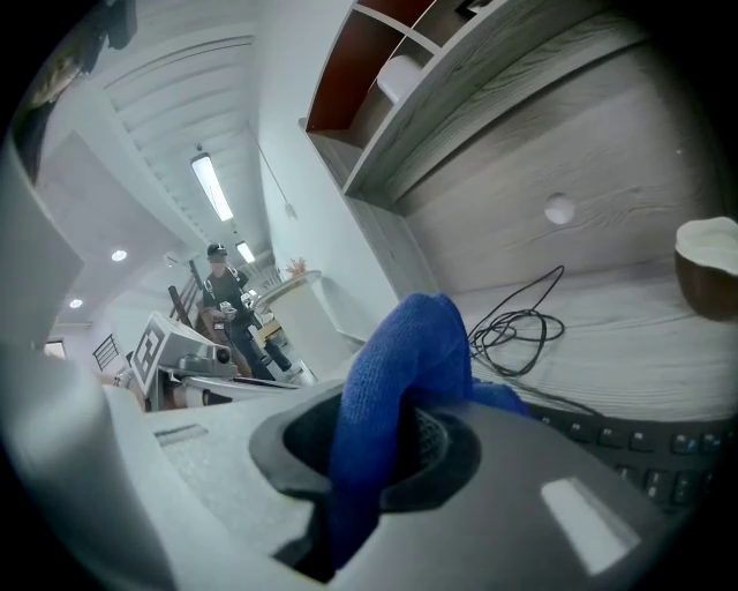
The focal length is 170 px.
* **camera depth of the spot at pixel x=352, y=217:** 0.37 m
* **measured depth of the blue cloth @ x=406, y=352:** 0.08 m
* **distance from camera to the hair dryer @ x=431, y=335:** no hair dryer visible
